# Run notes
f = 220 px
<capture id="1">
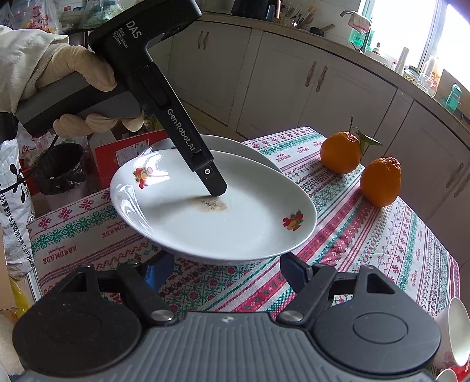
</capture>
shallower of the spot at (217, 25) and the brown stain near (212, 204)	The brown stain near (212, 204)
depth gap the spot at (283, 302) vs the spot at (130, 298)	11.7 centimeters
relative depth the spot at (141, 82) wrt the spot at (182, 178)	-6.1 centimeters
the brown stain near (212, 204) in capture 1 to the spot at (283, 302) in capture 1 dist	11.3 centimeters
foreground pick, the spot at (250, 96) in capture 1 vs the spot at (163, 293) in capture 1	The spot at (163, 293) in capture 1
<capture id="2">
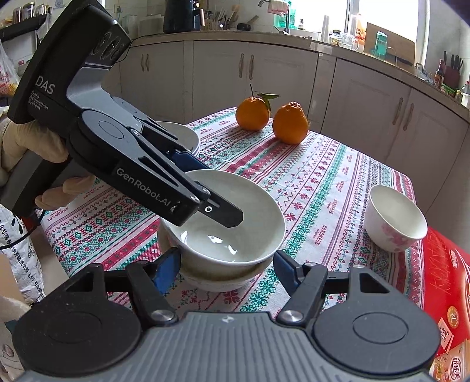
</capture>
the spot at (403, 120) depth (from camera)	71.3 centimeters
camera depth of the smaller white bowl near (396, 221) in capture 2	26.7 centimeters
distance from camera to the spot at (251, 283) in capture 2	21.1 centimeters
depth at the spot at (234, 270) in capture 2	13.2 centimeters
